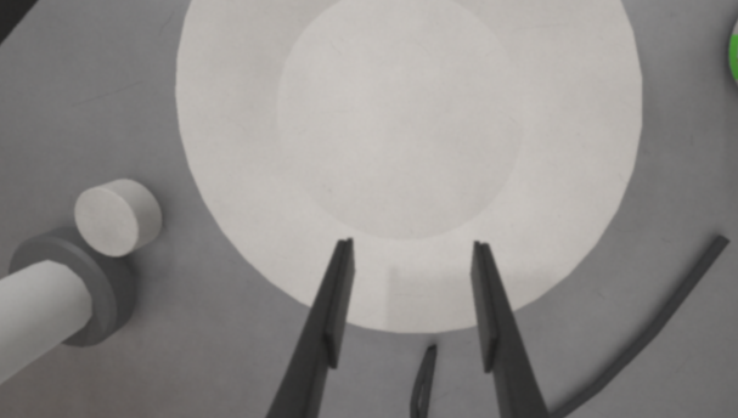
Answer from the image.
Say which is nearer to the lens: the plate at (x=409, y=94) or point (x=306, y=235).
Looks like the plate at (x=409, y=94).

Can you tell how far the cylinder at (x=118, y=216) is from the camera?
Its depth is about 29.5 cm.

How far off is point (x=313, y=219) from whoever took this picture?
27.3 cm.

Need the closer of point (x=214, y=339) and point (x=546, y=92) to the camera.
It looks like point (x=546, y=92) is nearer.

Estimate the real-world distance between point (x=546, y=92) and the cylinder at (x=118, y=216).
approx 27.1 cm

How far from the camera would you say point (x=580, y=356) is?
It's about 26.1 cm away.

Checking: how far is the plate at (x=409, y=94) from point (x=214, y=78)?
~11.1 cm

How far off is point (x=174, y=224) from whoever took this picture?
That's 31.3 cm.

